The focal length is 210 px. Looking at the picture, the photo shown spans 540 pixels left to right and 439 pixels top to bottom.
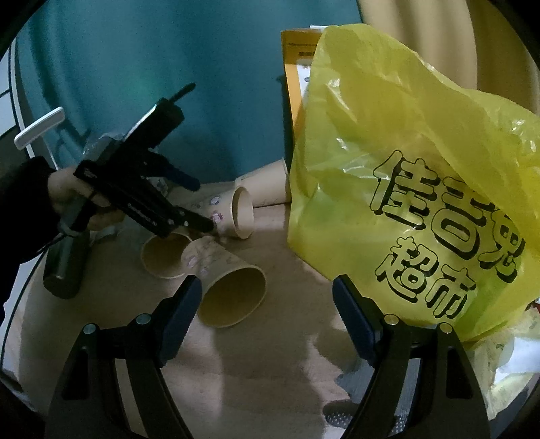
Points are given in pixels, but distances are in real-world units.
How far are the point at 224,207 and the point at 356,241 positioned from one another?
0.507ft

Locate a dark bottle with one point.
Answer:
[64,263]

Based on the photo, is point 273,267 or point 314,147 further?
point 273,267

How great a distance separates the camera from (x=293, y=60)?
202 mm

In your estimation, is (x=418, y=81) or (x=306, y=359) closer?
(x=418, y=81)

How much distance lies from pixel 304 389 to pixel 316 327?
2.51 inches

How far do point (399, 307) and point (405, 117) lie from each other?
0.520 ft

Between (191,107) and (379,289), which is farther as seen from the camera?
(191,107)

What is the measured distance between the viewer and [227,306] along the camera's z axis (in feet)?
0.668

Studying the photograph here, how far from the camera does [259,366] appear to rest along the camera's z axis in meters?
0.158

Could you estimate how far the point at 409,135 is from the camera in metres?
0.123

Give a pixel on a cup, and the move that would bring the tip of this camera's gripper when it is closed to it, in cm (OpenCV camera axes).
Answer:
[230, 287], offset (-4.2, 3.4, 8.9)

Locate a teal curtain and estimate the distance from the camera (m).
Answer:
[169, 68], 0.273 m

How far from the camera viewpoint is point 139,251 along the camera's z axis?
0.297 m

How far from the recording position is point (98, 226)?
0.194m

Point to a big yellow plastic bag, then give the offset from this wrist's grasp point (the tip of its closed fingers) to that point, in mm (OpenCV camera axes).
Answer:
(405, 189), offset (115, -64, 17)

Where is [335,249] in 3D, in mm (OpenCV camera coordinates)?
(68, 27, 199)

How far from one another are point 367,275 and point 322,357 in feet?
0.287

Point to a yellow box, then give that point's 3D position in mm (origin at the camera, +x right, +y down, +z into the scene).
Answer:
[297, 84], at (38, -178, 225)

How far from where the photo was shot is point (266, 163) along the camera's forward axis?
37.7 centimetres

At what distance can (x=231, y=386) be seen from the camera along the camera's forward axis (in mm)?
144

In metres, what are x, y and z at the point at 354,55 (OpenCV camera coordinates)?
(0.061, -0.118, 0.102)
